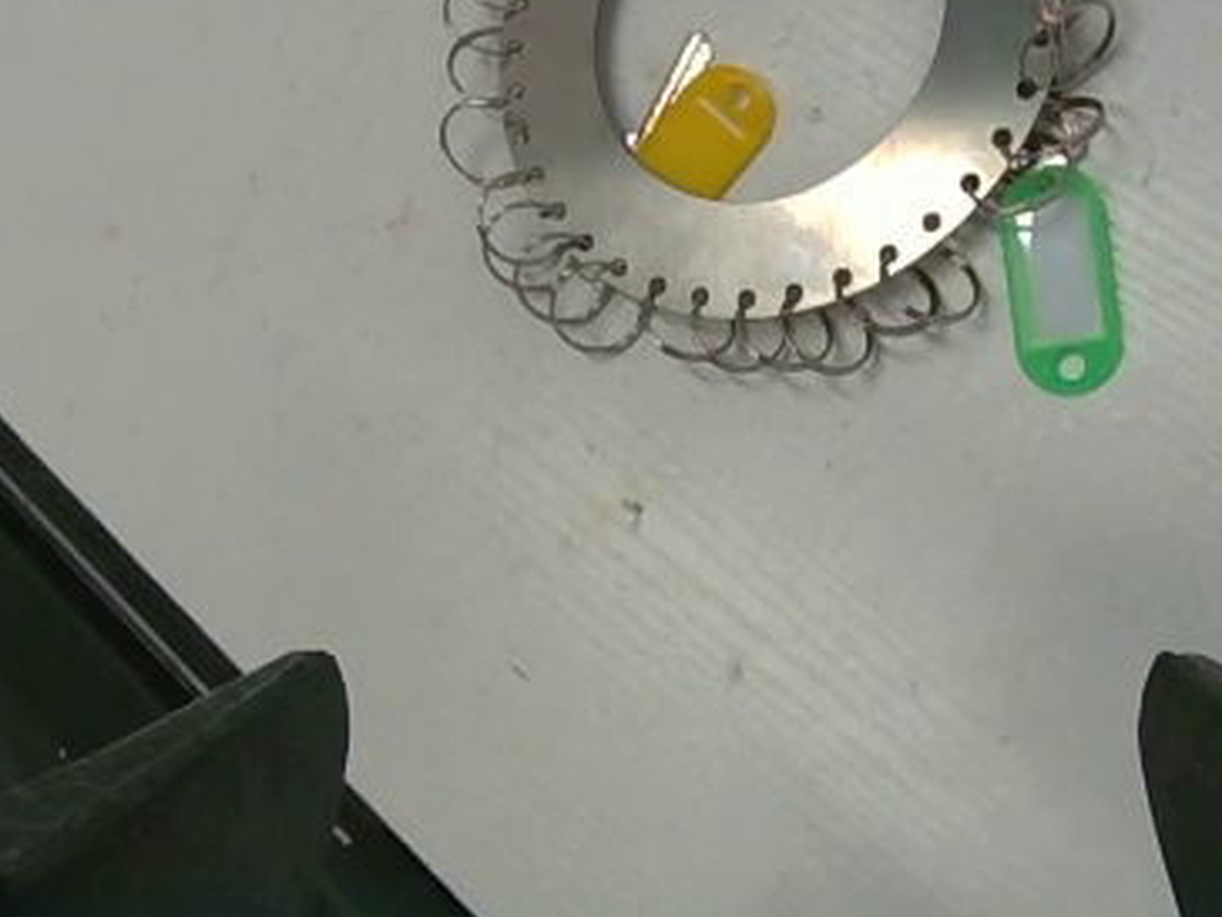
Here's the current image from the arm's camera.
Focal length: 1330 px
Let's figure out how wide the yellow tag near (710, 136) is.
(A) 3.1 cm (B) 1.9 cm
A

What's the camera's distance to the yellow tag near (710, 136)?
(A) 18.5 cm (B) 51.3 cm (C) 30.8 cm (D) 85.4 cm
C

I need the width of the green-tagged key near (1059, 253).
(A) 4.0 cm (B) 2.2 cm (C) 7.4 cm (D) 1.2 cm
B

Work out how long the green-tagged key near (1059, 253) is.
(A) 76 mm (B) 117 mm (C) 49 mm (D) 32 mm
C

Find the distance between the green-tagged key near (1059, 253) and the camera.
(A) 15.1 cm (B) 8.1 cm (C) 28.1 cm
C

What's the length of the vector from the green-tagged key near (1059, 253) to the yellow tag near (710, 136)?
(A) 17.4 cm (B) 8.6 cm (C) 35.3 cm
B

